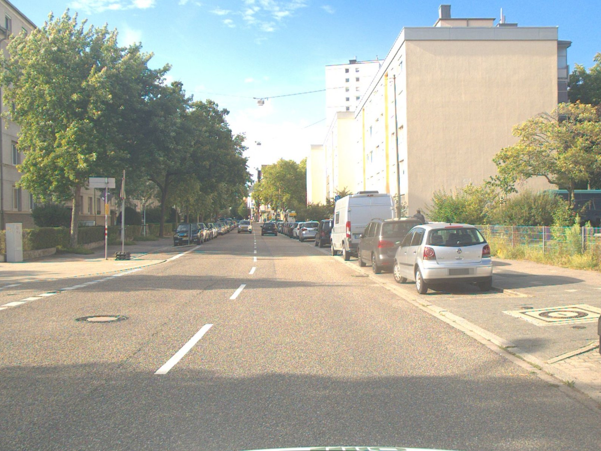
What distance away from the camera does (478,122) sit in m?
48.3

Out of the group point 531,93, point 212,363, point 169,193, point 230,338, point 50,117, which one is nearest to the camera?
point 212,363

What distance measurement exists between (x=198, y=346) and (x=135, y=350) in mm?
750

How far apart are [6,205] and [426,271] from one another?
36921 millimetres

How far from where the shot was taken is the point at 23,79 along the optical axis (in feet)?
89.2

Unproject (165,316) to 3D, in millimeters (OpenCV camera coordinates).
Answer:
(-2171, 1395, 9892)

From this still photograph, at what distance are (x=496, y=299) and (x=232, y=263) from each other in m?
13.0

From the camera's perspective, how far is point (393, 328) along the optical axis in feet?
28.9

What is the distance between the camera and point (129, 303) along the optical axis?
11.3 meters

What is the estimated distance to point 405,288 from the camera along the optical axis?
553 inches

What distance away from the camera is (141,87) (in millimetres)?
28593

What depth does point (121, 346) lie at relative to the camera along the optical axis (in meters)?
7.52

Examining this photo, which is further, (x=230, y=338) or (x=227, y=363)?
(x=230, y=338)

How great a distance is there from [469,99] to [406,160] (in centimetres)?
686

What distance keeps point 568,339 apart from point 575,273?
834 centimetres

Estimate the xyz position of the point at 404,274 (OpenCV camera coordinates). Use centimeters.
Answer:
(261, 116, 1508)

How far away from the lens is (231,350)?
7398 millimetres

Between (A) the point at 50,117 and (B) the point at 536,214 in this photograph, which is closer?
(B) the point at 536,214

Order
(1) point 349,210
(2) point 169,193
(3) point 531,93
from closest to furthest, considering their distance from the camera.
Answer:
(1) point 349,210 → (3) point 531,93 → (2) point 169,193

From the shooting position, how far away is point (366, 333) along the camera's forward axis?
339 inches

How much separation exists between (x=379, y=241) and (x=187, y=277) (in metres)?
5.76

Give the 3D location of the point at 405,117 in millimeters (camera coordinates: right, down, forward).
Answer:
(8466, -8254, 48423)
